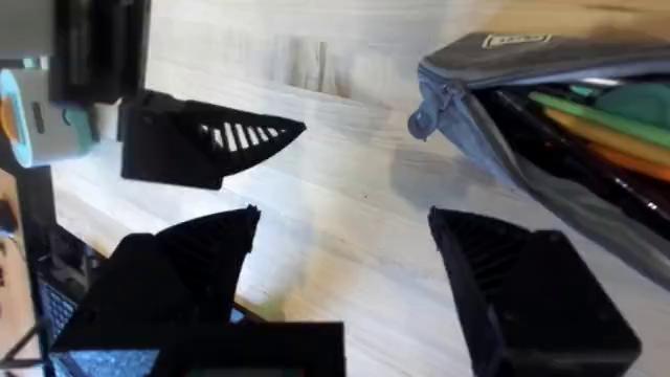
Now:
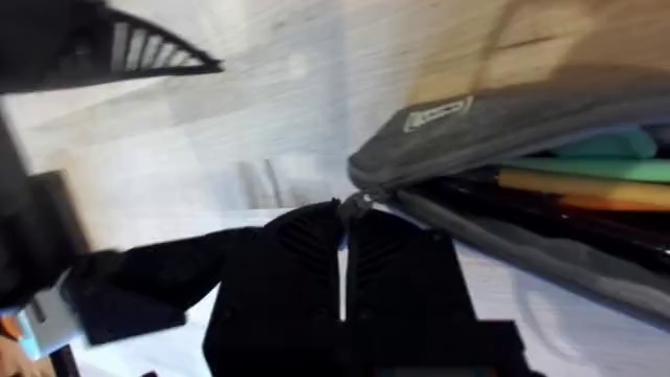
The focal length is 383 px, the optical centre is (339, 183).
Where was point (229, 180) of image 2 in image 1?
[279, 52]
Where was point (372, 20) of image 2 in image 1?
out of view
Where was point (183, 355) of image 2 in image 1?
[176, 202]
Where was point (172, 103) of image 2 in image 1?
out of view
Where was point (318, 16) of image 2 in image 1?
out of view
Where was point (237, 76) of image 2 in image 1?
out of view
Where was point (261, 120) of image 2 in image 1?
[332, 3]
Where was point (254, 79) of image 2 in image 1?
out of view
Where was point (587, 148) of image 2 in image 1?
[625, 110]
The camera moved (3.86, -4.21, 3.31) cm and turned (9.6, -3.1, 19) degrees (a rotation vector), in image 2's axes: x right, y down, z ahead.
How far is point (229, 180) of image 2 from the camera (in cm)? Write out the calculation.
Same point in image 1: (279, 52)
Lens distortion: small
With the camera's turn undone = (279, 52) rotated by (-9.6, 3.1, -19) degrees = (274, 142)
Parallax in x = 274 - 229 = 45 px
Pixels from centre = 274 - 339 = -65 px
Depth = (focal length * move right - pixels from centre * move ahead) / parallax = (383 * 3.86 - (-65) * 3.31) / 45 = (1478.38 - (-215.15)) / 45 = 1693.53 / 45 = 37.6 cm
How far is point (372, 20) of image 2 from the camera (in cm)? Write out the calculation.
Same point in image 1: out of view, so can't triangulate
Estimated depth ≈ 26.4 cm
